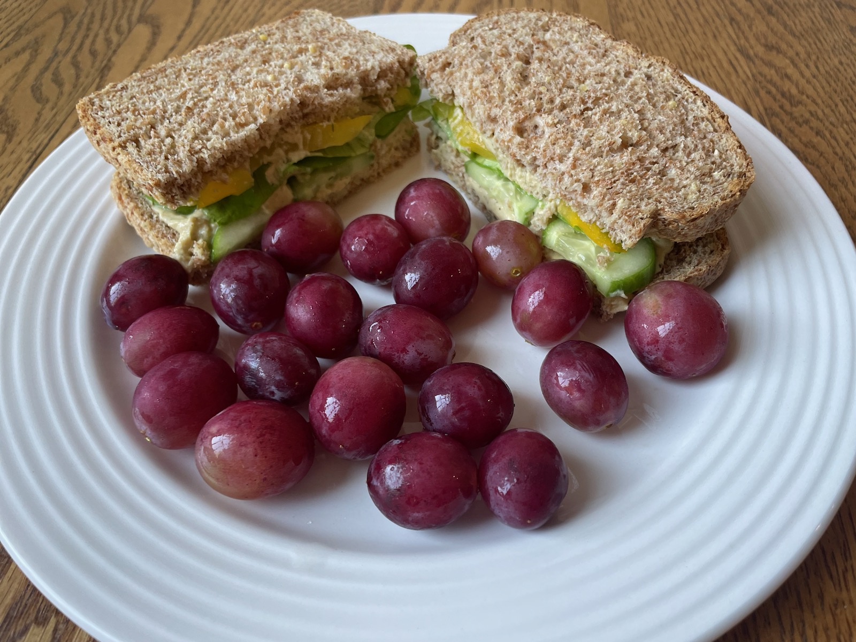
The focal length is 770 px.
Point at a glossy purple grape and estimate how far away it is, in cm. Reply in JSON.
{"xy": [254, 449], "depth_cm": 17.3}
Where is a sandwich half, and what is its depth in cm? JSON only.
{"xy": [252, 131], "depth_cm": 21.9}
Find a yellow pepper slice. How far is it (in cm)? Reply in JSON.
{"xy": [333, 132], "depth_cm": 24.1}
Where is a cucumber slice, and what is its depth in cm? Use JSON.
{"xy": [612, 269], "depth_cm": 21.1}
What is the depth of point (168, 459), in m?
0.193
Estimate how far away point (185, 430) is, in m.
0.185
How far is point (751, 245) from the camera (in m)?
0.219
